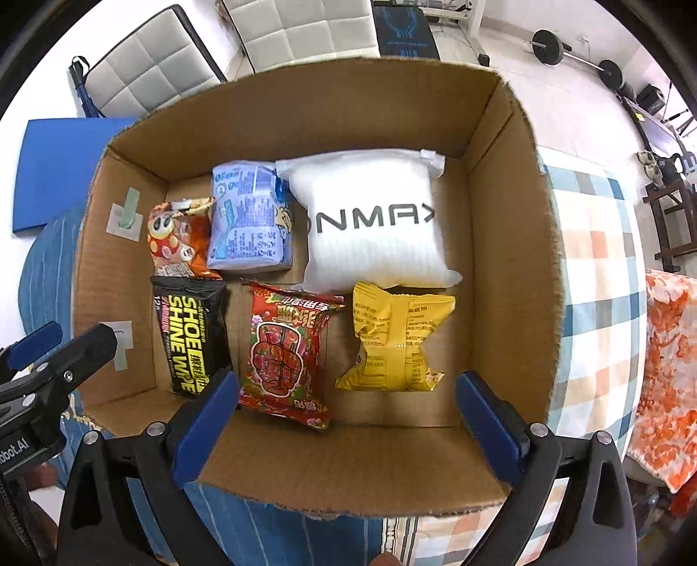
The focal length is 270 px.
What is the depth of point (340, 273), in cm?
18.1
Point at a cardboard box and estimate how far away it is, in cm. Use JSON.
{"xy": [514, 261], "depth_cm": 15.1}
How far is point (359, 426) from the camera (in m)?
0.22
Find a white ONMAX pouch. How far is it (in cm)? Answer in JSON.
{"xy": [370, 227], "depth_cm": 17.2}
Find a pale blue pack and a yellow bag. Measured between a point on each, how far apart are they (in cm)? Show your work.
Pale blue pack: pixel (248, 222), depth ≈ 19.1 cm
Yellow bag: pixel (397, 344), depth ≈ 18.1 cm
Difference across the image ≈ 14.1 cm
Depth difference = 19.1 - 18.1 = 1.0 cm
Total distance = sqrt(difference across the image^2 + depth difference^2) = sqrt(14.1^2 + 1.0^2) = 14.1 cm
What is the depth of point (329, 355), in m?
0.22
